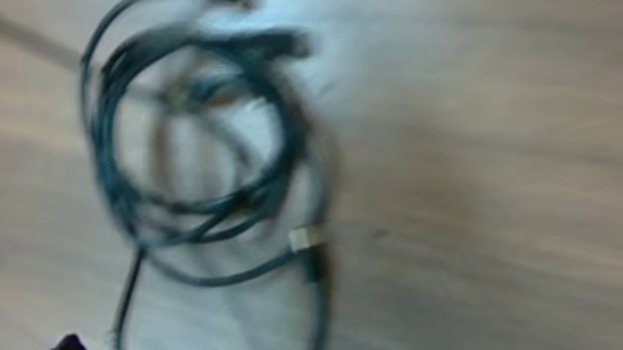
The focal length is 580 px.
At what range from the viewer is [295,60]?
1.154 ft

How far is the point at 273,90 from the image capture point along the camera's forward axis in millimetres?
358

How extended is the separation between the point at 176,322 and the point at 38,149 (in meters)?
0.189

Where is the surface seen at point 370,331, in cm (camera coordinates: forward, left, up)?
(32.5, -3.3, -8.7)

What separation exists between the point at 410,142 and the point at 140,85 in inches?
8.05

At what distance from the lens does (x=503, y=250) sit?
0.291 m

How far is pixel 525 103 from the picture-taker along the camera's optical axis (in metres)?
0.288

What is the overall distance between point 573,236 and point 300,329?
160mm

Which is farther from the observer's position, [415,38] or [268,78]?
[268,78]

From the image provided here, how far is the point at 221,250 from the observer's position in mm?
374

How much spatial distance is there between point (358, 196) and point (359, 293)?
0.178 feet

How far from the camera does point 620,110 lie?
0.268 m

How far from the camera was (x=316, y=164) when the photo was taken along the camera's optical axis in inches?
13.49

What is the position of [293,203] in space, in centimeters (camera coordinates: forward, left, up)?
(35.0, 1.1, -1.7)

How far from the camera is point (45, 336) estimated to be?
0.454 m

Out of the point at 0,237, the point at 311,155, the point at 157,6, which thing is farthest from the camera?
the point at 0,237

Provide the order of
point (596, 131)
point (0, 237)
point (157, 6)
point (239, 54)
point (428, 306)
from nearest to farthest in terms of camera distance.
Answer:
point (596, 131), point (428, 306), point (239, 54), point (157, 6), point (0, 237)

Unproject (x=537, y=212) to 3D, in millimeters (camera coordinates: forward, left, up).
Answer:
(284, -110, -18)

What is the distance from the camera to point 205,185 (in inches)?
15.05

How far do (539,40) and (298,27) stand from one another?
5.45 inches

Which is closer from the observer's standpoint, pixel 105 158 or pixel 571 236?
pixel 571 236

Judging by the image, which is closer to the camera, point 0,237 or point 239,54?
point 239,54
